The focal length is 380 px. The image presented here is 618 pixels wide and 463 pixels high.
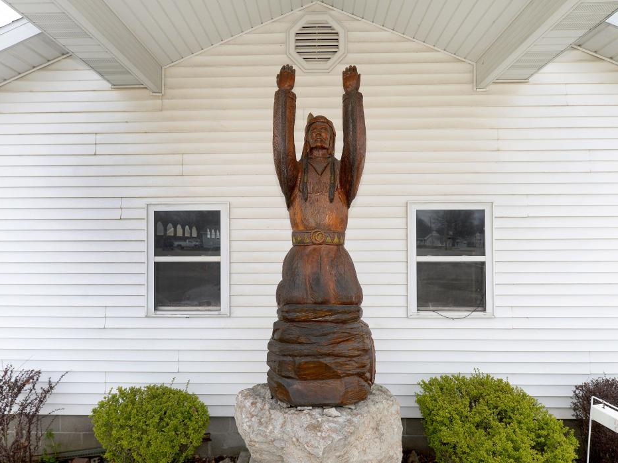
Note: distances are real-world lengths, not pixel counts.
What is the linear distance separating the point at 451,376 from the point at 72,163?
4538 mm

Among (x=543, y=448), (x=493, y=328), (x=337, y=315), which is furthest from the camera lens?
(x=493, y=328)

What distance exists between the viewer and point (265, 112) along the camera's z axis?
160 inches

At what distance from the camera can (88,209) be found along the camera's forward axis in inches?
161

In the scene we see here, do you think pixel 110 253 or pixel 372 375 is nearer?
pixel 372 375

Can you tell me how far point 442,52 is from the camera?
4039 millimetres

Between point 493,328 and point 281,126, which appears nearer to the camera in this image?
point 281,126

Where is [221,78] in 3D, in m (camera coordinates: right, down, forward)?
(-0.93, -1.63, 4.08)

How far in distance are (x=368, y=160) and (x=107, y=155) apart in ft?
9.15

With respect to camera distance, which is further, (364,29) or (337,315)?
(364,29)

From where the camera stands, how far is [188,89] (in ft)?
13.4

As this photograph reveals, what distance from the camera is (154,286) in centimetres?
413

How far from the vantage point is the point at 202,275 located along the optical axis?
4.16m

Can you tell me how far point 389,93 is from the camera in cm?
405

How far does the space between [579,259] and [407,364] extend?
81.6 inches

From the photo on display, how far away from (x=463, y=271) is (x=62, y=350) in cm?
434

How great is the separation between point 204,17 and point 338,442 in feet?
12.2

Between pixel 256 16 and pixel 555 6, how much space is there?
8.71 feet

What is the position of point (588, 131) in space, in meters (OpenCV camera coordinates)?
(2.89, -1.04, 3.99)

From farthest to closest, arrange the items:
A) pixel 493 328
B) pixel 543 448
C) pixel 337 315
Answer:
pixel 493 328 → pixel 543 448 → pixel 337 315

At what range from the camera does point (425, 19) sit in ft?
12.2

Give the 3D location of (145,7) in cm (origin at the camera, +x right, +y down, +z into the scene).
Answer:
(-139, -190, 325)

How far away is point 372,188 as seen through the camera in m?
4.02
